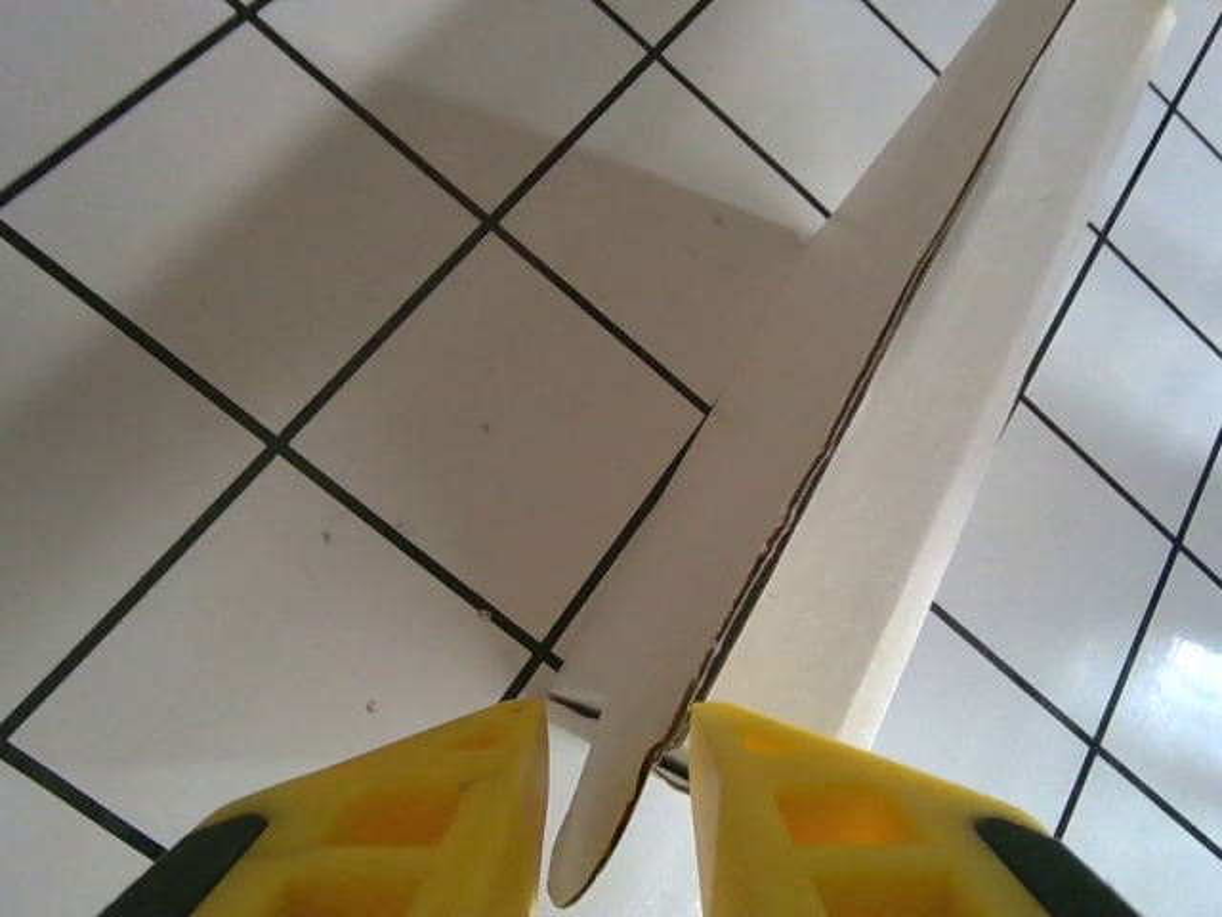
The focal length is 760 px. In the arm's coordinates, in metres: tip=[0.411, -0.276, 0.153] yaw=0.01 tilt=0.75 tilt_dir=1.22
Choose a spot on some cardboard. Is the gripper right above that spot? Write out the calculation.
Cardboard: pixel (1024, 123)
Where the gripper would land: (465, 682)
Offset right in the image ~ 0.082 m
Offset up in the image ~ 0.107 m
Image right, in the arm's axes = (cos(yaw), sin(yaw)) = (cos(0.01), sin(0.01)) = (1.000, 0.010)
Image up, in the arm's axes = (-sin(yaw), cos(yaw)) = (-0.010, 1.000)
Move = offset right * image right + offset up * image up = 0.082 * (1.000, 0.010) + 0.107 * (-0.010, 1.000) = (0.081, 0.108) m
Target = tip + move = (0.411, -0.276) + (0.081, 0.108) = (0.492, -0.168) m
Distance to move = sqrt(0.081**2 + 0.108**2) = 0.135 m
Lined up (within 0.02 m)? 0.135 >= 0.02, so no
